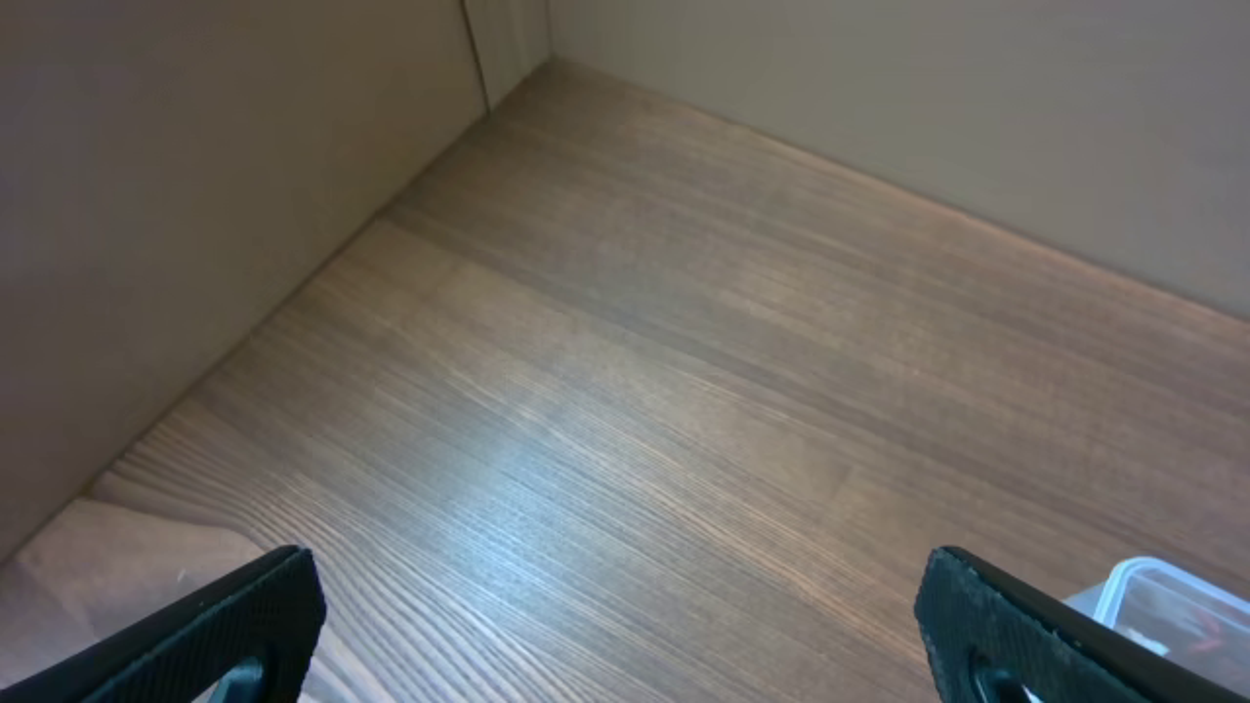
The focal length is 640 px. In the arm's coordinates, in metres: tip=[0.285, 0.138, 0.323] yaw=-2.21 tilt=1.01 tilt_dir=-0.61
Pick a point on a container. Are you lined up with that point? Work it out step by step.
Container: at (1174, 596)
Going straight down, the gripper lands at: (644, 698)
Gap right in the image ≈ 0.278 m
Gap up in the image ≈ 0.043 m
Image right, in the arm's axes = (cos(yaw), sin(yaw)) = (cos(-2.21), sin(-2.21)) = (-0.597, -0.803)
Image up, in the arm's axes = (-sin(yaw), cos(yaw)) = (0.803, -0.597)
Move = gap right × image right + gap up × image up = 0.278 × (-0.597, -0.803) + 0.043 × (0.803, -0.597) = (-0.131, -0.249) m
New position = tip + move = (0.285, 0.138) + (-0.131, -0.249) = (0.154, -0.111) m
Distance to move = √((-0.131)² + (-0.249)²) = 0.281 m
Lined up (within 0.02 m)? 0.281 ≥ 0.02, so no
